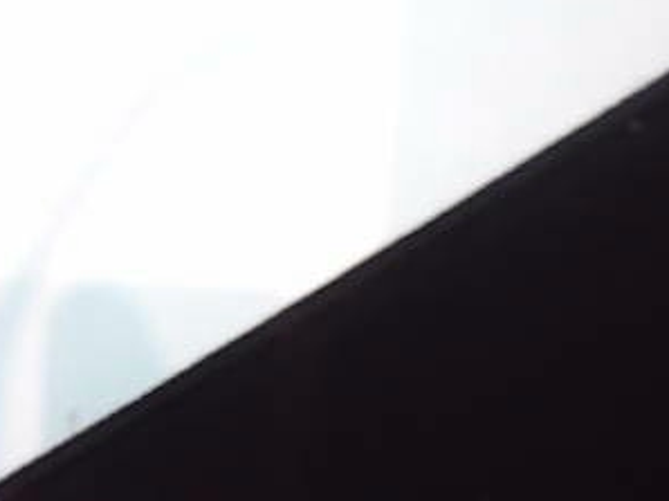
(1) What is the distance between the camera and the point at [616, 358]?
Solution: ~12.0 cm
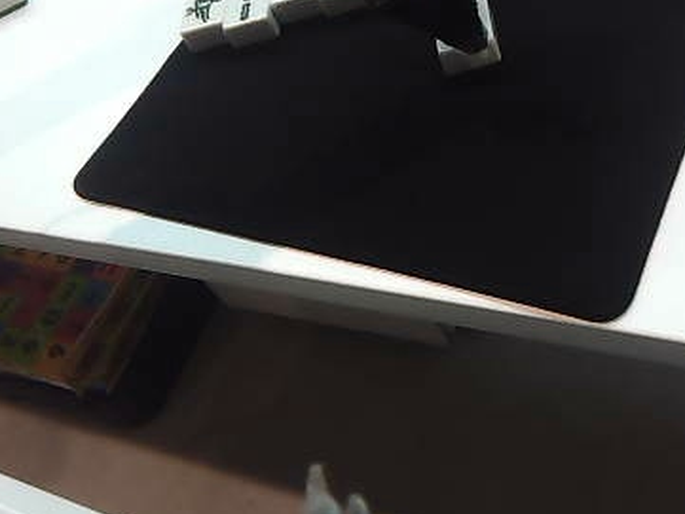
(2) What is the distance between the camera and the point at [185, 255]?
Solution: ~50.0 cm
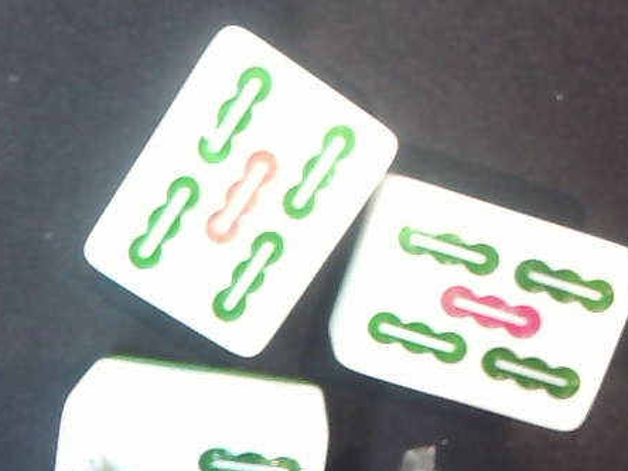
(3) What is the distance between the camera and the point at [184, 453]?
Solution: ~10.9 cm
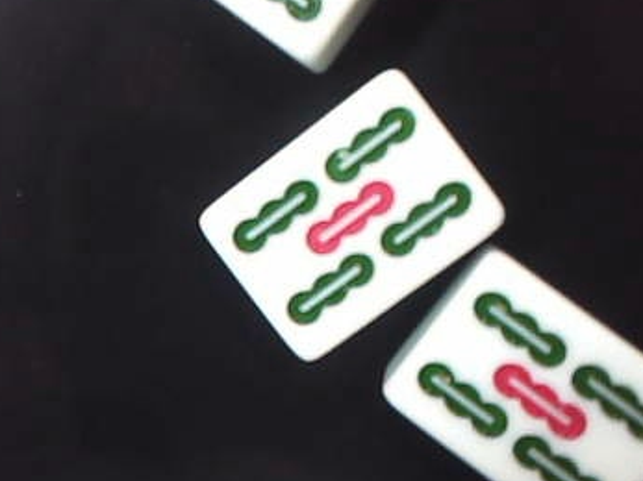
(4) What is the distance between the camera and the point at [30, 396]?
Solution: ~17.9 cm
